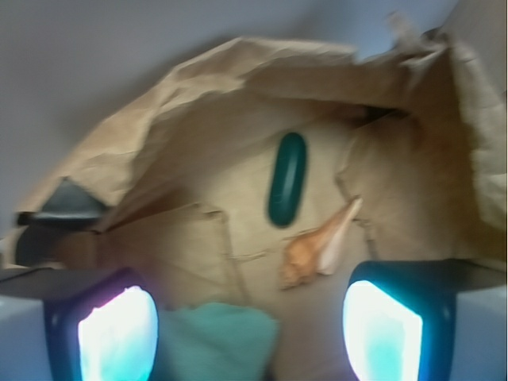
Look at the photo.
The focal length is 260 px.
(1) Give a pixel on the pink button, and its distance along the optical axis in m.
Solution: There isn't a pink button in this view.
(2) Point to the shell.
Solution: [317, 247]
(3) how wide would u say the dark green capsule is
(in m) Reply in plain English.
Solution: For the dark green capsule, the width is 0.024 meters.
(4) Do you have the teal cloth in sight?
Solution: Yes.
